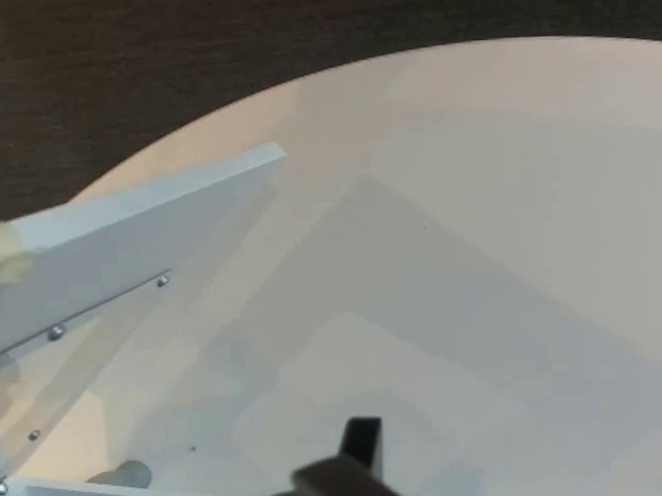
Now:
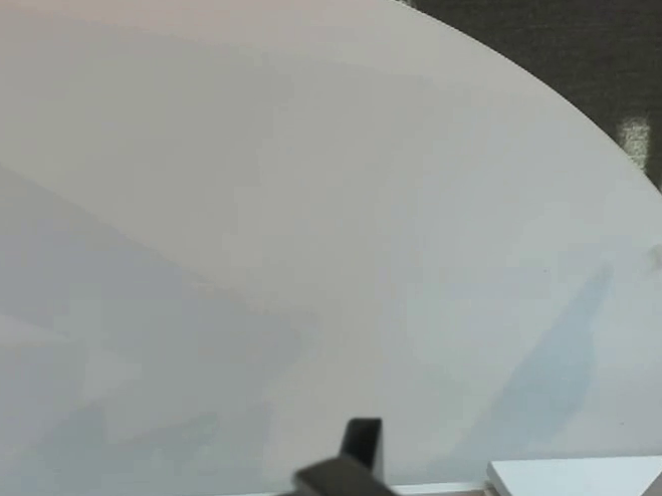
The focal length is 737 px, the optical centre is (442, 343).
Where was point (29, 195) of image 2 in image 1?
[463, 254]
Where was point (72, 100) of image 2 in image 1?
[507, 176]
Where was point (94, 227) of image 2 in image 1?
[510, 283]
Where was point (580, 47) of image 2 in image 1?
out of view
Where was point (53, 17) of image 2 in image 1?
[502, 109]
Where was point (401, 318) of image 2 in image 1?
out of view
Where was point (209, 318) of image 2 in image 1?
[595, 370]
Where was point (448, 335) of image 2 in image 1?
out of view
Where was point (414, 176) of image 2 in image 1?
out of view
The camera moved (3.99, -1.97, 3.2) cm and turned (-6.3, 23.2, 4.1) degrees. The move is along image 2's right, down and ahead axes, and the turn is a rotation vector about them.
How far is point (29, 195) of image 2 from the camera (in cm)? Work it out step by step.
Match in image 1: (463, 254)
Lens distortion: small
With the camera's turn undone = (463, 254) rotated by (6.3, -23.2, -4.1) degrees = (137, 169)
Parallax in x = 137 - 29 = 108 px
Pixels from centre = 137 - 442 = -305 px
Depth = (focal length * move right - pixels from centre * move ahead) / parallax = (737 * 3.99 - (-305) * 3.2) / 108 = (2940.63 - (-976)) / 108 = 3916.63 / 108 = 36.3 cm
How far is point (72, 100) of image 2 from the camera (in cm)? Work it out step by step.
Match in image 1: (507, 176)
Lens distortion: small
With the camera's turn undone = (507, 176) rotated by (6.3, -23.2, -4.1) degrees = (180, 83)
Parallax in x = 180 - 72 = 108 px
Pixels from centre = 180 - 442 = -262 px
Depth = (focal length * move right - pixels from centre * move ahead) / parallax = (737 * 3.99 - (-262) * 3.2) / 108 = (2940.63 - (-838.4)) / 108 = 3779.03 / 108 = 35.0 cm
